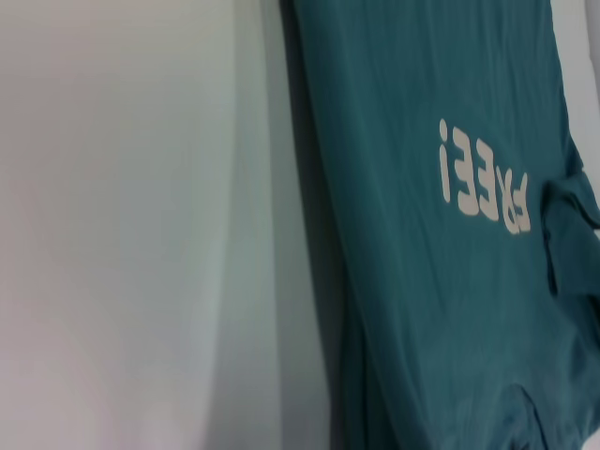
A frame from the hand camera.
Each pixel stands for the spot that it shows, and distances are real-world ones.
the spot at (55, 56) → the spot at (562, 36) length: 69.3 cm
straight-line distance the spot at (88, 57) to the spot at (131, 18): 2.3 cm
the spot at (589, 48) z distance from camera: 86.8 cm
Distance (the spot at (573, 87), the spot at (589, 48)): 22.1 cm
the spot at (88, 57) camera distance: 15.8 cm
